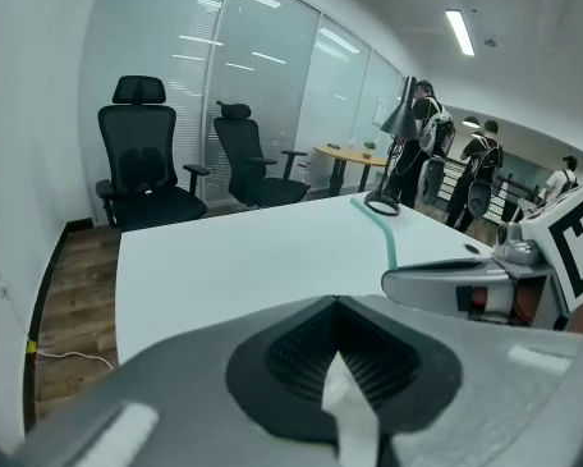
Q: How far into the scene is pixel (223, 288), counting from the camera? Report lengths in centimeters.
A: 30.3
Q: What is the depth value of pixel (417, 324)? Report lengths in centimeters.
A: 6.8
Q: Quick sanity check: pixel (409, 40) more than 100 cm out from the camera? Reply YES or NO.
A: YES.
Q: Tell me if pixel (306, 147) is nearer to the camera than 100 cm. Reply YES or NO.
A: NO.
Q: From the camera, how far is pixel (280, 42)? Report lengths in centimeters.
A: 138.6
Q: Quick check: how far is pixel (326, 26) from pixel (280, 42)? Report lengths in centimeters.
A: 68.4
